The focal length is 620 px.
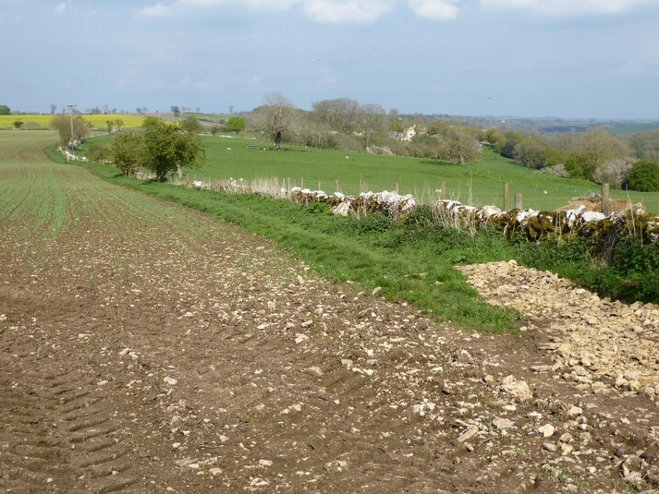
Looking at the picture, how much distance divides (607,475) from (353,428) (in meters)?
2.21

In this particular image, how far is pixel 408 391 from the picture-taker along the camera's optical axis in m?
6.75

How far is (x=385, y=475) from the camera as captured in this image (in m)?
4.96

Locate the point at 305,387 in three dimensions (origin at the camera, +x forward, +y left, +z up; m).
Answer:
(6.94, 0.27, -1.59)

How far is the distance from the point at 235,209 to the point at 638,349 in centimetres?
1927

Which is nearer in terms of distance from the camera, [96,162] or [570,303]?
[570,303]

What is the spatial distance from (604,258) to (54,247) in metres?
13.7

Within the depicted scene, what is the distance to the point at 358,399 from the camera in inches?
261

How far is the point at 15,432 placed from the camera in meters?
5.66

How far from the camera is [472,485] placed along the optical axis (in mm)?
4788

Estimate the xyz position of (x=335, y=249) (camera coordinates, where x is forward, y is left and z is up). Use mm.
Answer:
(14627, -153, -66)

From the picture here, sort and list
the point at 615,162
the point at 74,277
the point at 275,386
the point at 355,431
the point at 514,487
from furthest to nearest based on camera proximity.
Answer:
1. the point at 615,162
2. the point at 74,277
3. the point at 275,386
4. the point at 355,431
5. the point at 514,487

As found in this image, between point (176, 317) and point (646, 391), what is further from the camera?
point (176, 317)

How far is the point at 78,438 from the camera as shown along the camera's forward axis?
5610mm

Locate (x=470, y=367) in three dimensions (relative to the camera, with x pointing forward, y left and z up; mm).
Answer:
(7271, -1668, -1428)

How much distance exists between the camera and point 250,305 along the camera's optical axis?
10.4 metres

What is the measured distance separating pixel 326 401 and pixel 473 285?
5.23 m

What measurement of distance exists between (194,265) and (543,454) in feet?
33.6

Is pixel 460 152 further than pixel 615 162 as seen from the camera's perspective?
Yes

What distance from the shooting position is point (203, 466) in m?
5.19

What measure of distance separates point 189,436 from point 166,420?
1.48ft

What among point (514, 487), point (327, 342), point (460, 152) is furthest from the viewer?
point (460, 152)

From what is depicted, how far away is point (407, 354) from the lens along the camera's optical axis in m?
7.77
